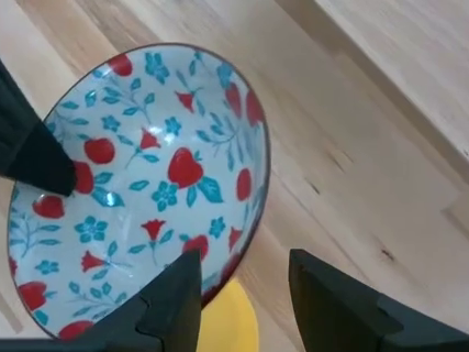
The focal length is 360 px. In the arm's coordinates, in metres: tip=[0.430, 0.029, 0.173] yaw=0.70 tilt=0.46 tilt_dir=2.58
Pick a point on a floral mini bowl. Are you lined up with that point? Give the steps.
Floral mini bowl: at (157, 121)
Going straight down, the gripper lands at: (256, 240)
Offset right in the image ~ -0.044 m
Offset up in the image ~ 0.062 m
Image right, in the arm's axes = (cos(yaw), sin(yaw)) = (cos(0.70), sin(0.70)) = (0.765, 0.644)
Image up, in the arm's axes = (-sin(yaw), cos(yaw)) = (-0.644, 0.765)
Move = offset right * image right + offset up * image up = -0.044 * (0.765, 0.644) + 0.062 * (-0.644, 0.765) = (-0.074, 0.019) m
Goal = tip + move = (0.430, 0.029) + (-0.074, 0.019) = (0.356, 0.048) m
Distance to move = sqrt((-0.074)**2 + 0.019**2) = 0.076 m
Lined up (within 0.02 m)? 0.076 >= 0.02, so no
